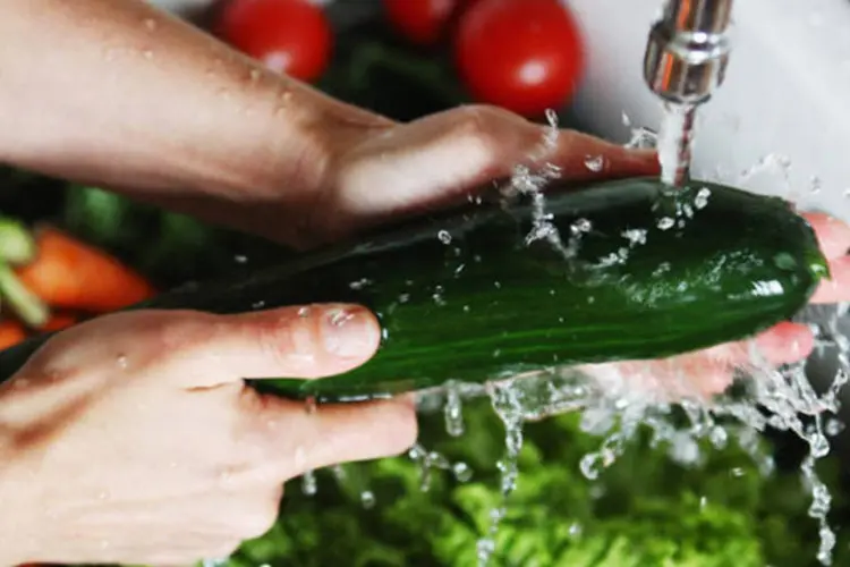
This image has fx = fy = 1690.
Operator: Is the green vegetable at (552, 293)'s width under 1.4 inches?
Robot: no
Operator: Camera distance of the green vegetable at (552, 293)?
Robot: about 19.9 inches
